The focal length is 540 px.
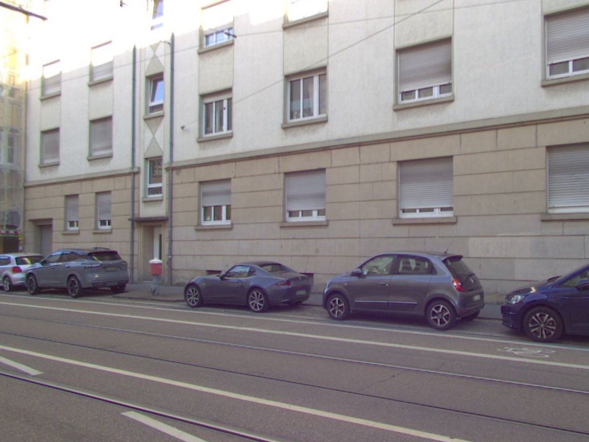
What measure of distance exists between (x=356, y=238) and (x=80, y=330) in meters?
8.44

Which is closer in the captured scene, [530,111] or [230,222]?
[530,111]

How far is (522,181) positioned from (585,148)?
158 cm

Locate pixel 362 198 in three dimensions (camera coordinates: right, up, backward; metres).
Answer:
(2.06, 0.66, -16.06)

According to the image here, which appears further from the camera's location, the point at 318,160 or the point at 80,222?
the point at 80,222

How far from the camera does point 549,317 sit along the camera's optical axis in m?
9.07

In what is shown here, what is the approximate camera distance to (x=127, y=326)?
10858mm

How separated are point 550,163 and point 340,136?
20.5 ft

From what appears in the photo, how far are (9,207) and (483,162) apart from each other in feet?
82.0

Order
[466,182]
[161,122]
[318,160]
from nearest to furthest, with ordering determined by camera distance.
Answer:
[466,182] < [318,160] < [161,122]

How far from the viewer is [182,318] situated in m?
12.4

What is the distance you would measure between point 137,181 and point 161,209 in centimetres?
189

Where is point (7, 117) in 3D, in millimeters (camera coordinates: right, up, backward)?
(-14091, 4944, -27527)

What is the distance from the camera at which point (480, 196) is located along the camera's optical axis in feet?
45.6

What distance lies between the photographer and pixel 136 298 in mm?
17224

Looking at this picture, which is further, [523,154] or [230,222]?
[230,222]

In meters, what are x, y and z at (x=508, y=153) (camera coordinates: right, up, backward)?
(5.49, 1.67, -13.52)

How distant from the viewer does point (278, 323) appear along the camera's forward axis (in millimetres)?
11716

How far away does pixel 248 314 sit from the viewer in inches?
537

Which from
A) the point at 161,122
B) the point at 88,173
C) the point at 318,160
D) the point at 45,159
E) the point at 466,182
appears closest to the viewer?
the point at 466,182

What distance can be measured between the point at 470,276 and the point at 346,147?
6935 millimetres

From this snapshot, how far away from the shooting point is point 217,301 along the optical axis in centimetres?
1436

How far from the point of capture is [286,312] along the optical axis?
13.6m
